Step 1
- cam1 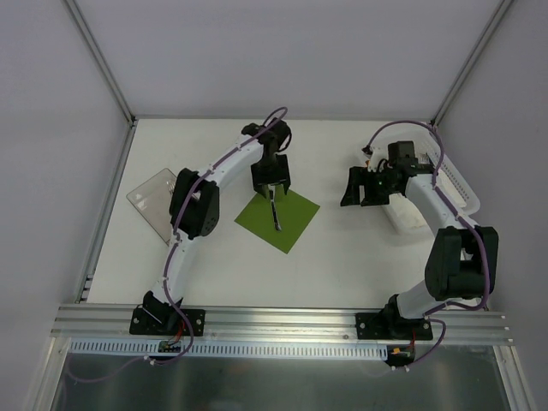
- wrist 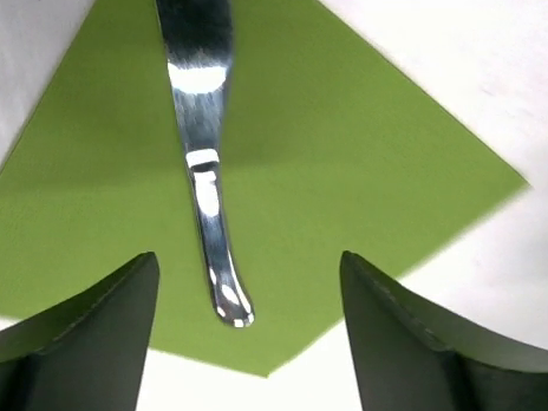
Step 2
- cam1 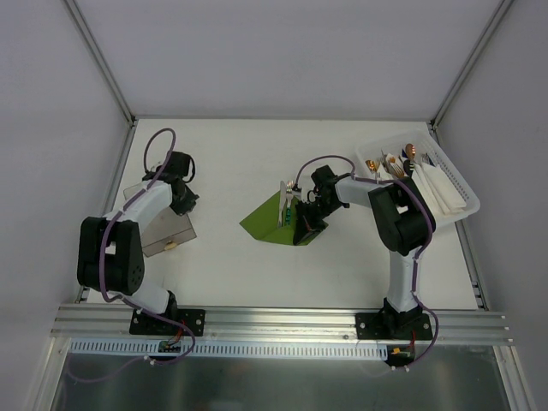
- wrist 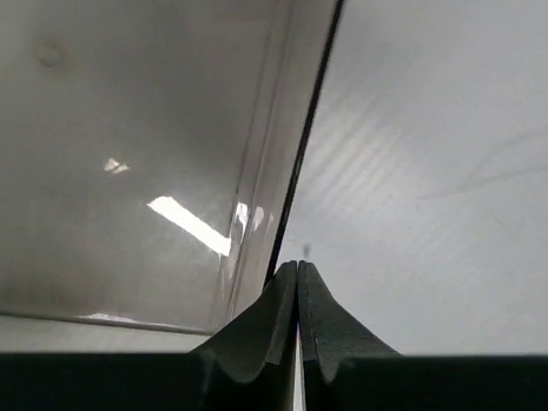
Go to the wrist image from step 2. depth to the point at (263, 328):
9.1 cm
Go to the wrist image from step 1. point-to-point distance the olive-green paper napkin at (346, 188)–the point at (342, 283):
7.0 cm
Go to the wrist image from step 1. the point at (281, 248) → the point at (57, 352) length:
16.0 cm
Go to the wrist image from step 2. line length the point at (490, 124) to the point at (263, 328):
13.6 cm
